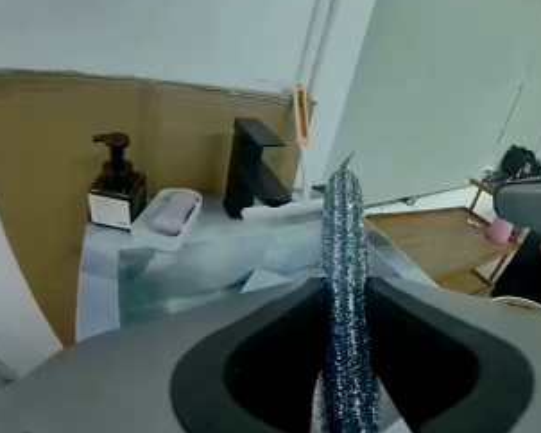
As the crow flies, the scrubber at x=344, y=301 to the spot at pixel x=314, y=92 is 0.49 m.
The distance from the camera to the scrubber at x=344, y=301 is 0.11 m.
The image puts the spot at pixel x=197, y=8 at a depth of 0.36 m.
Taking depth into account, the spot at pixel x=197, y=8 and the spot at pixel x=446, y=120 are 1.23 m apart.
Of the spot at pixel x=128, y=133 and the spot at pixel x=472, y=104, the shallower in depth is the spot at pixel x=128, y=133.
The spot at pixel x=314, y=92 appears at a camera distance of 0.51 m.
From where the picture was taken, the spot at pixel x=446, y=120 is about 1.08 m away.
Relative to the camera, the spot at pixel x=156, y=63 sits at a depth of 0.39 m.
